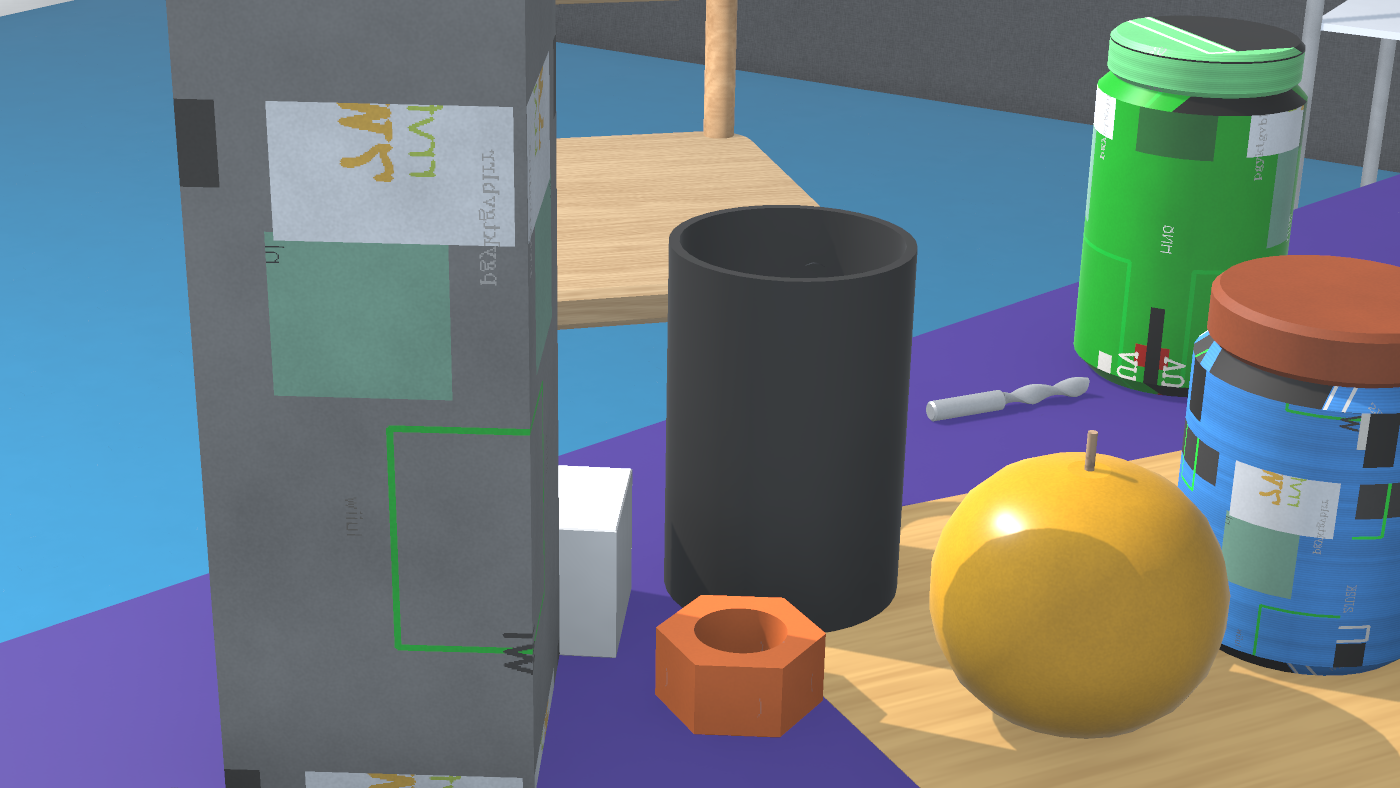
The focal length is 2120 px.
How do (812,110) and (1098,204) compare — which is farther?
(812,110)

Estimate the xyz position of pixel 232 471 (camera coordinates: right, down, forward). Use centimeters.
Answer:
(-10.6, 1.8, 48.2)

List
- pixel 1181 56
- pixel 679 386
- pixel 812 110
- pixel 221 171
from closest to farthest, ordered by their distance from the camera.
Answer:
pixel 221 171, pixel 679 386, pixel 1181 56, pixel 812 110

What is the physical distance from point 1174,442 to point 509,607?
0.314m

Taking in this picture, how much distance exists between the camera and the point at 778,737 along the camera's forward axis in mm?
542

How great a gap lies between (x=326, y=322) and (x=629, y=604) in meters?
0.172

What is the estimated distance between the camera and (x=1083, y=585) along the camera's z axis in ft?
1.663

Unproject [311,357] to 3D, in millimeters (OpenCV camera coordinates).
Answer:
(-86, -8, 471)

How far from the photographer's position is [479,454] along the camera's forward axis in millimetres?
479

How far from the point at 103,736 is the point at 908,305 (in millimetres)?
240

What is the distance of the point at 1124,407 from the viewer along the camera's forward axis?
75.5cm

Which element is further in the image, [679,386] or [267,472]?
[679,386]

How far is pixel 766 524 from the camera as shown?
1.903ft

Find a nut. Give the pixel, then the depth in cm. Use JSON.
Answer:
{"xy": [739, 680], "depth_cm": 53.6}

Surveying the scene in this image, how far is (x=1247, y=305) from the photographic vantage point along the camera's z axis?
55.7cm

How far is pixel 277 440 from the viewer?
1.570ft

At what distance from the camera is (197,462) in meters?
2.354

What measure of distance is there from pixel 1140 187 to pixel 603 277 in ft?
2.770
